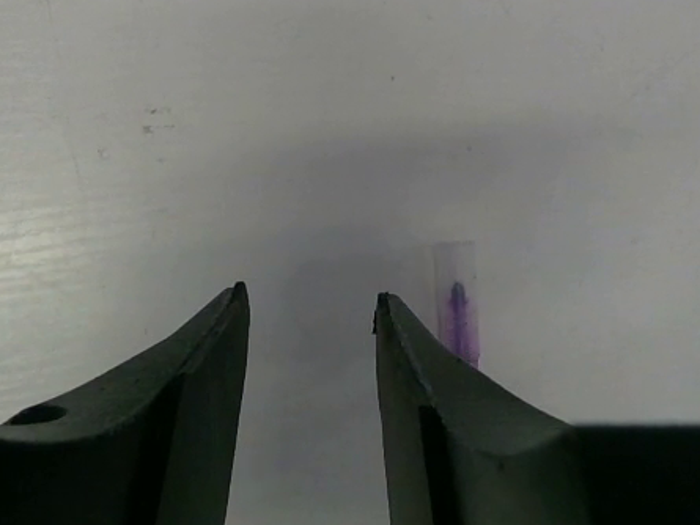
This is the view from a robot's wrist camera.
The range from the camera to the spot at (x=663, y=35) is 226 millimetres.
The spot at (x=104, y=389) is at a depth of 86 millimetres.
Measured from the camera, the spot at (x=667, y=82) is 227 millimetres away.
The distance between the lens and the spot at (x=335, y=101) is 190 millimetres.
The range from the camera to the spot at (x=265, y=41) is 183 millimetres.
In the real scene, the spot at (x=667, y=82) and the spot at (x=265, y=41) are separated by 151 millimetres, point to point.
